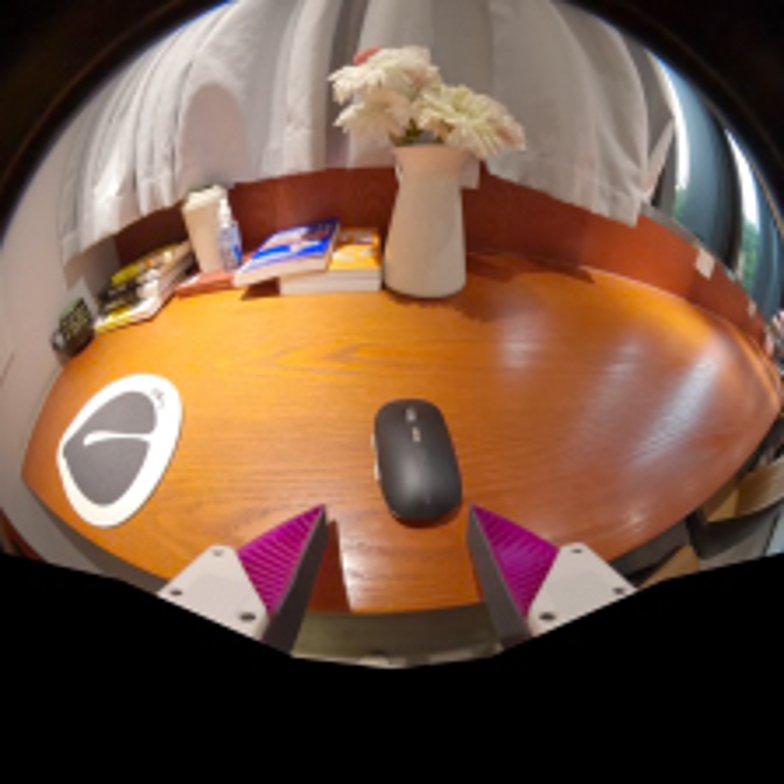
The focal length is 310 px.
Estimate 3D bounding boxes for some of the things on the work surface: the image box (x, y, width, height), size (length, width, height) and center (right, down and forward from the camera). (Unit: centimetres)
1. black computer mouse: [374, 399, 88, 123]; [9.4, 5.5, 3.2]; [1.6, 5.1, 22.1] cm

